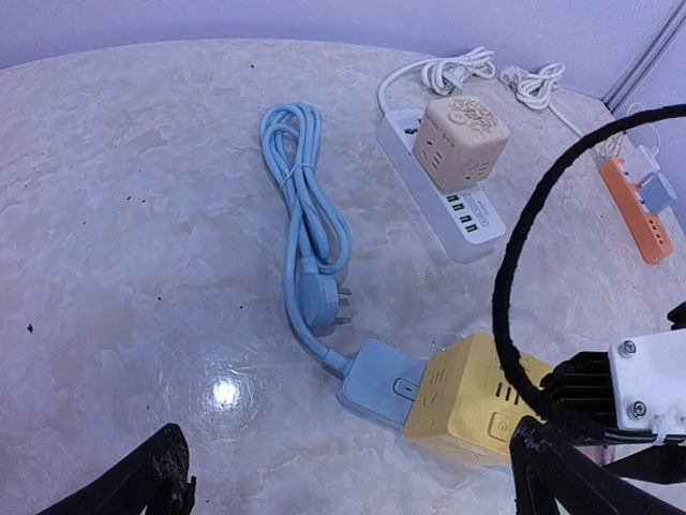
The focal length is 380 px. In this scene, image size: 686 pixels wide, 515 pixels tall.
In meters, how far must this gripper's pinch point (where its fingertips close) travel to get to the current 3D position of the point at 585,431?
0.09

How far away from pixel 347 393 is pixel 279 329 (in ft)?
0.22

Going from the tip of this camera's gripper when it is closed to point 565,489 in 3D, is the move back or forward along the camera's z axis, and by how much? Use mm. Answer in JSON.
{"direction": "back", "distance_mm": 31}

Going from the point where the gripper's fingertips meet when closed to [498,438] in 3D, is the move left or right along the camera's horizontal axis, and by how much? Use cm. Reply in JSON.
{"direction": "right", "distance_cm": 7.5}

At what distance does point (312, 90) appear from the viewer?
390mm

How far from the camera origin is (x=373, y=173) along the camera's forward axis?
347mm

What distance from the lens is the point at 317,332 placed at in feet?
0.86

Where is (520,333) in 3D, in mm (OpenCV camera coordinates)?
(151, 64, 297)

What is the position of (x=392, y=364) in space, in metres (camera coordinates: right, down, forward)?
(0.031, 0.067, 0.234)

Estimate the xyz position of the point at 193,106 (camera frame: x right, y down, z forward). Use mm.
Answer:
(-153, -153, 344)

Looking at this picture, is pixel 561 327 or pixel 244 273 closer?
pixel 244 273

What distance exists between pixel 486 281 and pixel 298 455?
209 mm

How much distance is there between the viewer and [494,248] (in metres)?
0.34

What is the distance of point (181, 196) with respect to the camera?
29.1cm

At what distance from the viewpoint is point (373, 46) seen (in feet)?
1.61

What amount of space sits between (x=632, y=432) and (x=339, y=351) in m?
0.19

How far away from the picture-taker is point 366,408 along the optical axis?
0.714ft

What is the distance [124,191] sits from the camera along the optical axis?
28.1 cm

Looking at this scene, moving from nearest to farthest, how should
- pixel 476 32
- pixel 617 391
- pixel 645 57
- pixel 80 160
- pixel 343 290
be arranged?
pixel 617 391
pixel 343 290
pixel 80 160
pixel 476 32
pixel 645 57

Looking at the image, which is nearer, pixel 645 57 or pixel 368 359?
pixel 368 359

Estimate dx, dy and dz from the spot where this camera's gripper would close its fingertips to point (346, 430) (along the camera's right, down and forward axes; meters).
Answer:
(0.000, 0.063, 0.139)

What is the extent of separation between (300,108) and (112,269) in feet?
0.70

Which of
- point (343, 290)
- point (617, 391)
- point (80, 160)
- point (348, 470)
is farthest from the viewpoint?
point (80, 160)

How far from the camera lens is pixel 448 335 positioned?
28.3 centimetres

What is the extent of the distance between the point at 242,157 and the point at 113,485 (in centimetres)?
30.1

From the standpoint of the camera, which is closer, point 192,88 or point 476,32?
point 192,88

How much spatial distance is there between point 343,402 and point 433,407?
66 mm
